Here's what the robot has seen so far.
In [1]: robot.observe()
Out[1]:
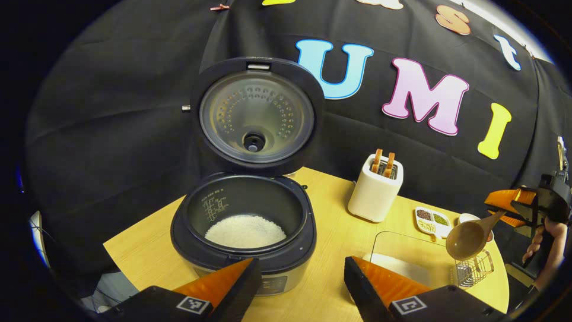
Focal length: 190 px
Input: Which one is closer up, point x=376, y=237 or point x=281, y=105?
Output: That would be point x=281, y=105.
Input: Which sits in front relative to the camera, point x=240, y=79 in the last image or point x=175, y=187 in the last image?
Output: Pretty sure it's point x=240, y=79 in the last image.
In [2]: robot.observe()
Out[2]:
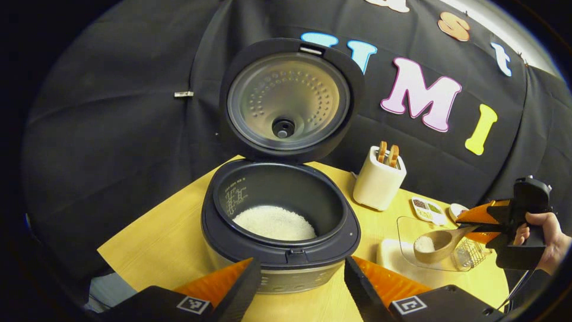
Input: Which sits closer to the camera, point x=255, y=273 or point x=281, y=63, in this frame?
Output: Point x=255, y=273.
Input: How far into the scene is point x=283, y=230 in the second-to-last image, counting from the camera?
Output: Depth: 38.9 cm.
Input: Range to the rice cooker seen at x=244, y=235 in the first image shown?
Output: The depth is 36.0 cm.
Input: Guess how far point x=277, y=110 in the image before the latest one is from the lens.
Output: Around 32.2 cm.
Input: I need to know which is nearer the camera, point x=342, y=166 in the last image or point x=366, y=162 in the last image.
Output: That would be point x=366, y=162 in the last image.
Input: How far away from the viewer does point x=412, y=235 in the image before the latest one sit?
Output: Point x=412, y=235 in the image before the latest one sits about 44.7 cm away.
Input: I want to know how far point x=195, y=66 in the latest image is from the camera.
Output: Approximately 79.8 cm.
